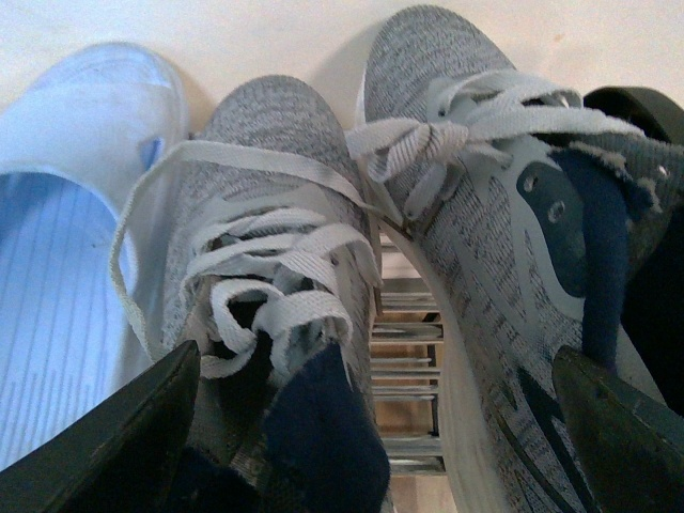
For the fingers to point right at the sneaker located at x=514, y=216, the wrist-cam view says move up.
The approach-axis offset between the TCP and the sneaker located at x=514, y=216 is 1.3 inches.
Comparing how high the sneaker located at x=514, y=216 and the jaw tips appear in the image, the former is higher.
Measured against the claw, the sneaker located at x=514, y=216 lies right.
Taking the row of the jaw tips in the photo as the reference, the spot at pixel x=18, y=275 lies above it.
